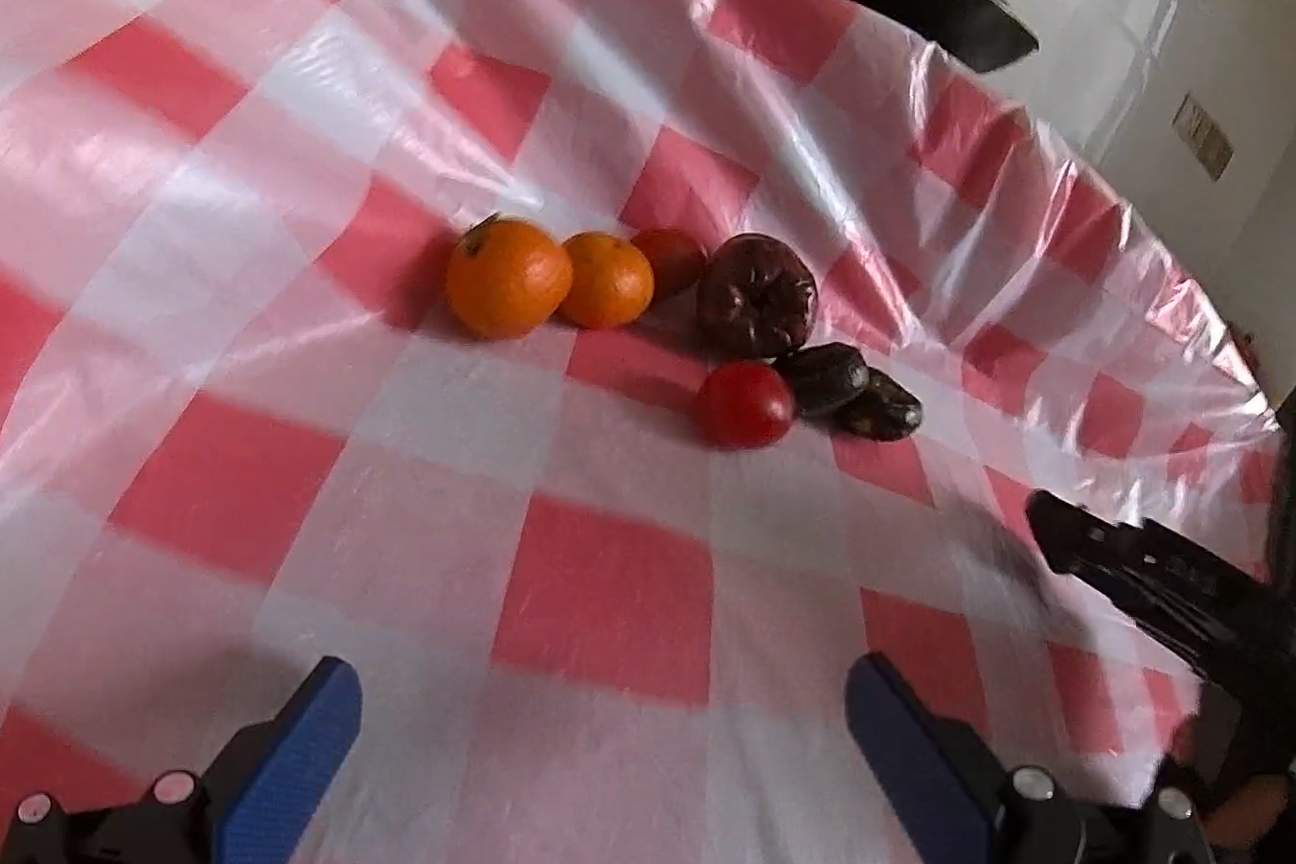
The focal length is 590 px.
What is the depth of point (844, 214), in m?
0.26
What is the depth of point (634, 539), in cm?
16.9
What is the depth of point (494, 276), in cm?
18.2
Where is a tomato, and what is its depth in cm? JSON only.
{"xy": [744, 405], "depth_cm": 19.6}
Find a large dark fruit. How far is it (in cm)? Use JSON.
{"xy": [757, 295], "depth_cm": 21.8}
